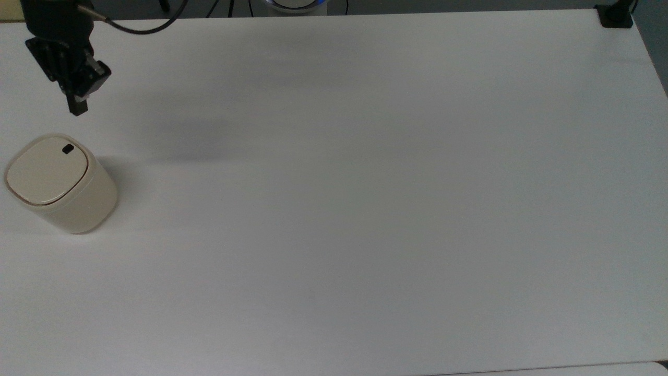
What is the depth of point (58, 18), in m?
0.542
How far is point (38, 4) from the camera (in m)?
0.529
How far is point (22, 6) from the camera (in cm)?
53.8
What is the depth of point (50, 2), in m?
0.544
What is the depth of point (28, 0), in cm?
53.1
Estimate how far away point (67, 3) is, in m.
0.543
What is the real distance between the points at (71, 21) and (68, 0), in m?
0.029
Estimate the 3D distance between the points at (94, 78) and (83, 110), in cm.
9.2
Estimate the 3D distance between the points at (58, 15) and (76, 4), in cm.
2.6
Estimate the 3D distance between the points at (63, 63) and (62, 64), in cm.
0.5
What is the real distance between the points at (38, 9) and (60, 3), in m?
0.024
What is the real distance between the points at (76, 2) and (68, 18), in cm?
2.2
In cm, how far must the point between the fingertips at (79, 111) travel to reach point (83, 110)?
1.6
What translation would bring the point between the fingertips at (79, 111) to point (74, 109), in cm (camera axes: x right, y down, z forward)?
0.3, 0.0, -1.8
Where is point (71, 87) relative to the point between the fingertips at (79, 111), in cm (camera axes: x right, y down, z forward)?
1.4, -2.4, -4.5
